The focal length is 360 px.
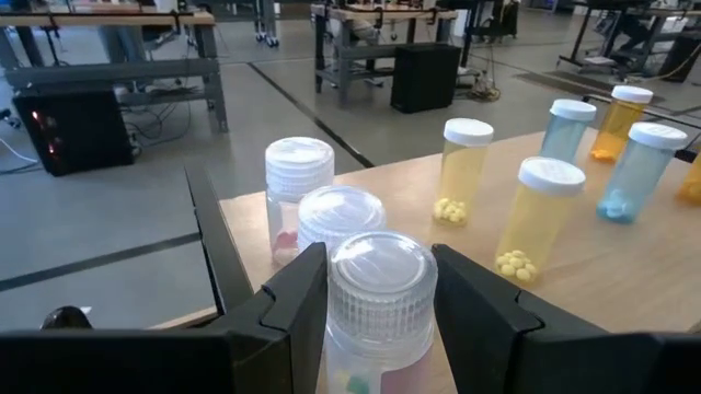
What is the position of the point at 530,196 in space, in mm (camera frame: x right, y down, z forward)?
(79, -2, 157)

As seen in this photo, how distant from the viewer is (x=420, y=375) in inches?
4.25

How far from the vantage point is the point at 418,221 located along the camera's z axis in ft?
0.725

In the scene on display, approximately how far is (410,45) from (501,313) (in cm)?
341.9

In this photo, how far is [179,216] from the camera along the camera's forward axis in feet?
5.932

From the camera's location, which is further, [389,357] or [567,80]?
[567,80]

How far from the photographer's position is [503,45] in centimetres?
522.4

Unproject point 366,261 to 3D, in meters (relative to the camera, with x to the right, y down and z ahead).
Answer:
(0.004, 0.017, 0.097)

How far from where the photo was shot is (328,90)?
12.139 feet

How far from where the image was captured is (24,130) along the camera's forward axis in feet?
8.395

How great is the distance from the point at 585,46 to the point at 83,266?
5.806 m

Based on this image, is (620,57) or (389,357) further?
(620,57)

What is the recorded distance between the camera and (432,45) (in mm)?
3208

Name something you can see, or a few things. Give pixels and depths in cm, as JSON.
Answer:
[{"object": "light wood shelf", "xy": [613, 275], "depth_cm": 18.8}]

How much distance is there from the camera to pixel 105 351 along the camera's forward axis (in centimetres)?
3.4

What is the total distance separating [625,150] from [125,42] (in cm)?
310.7

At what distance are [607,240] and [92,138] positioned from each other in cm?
264.9

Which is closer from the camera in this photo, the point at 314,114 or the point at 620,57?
the point at 314,114
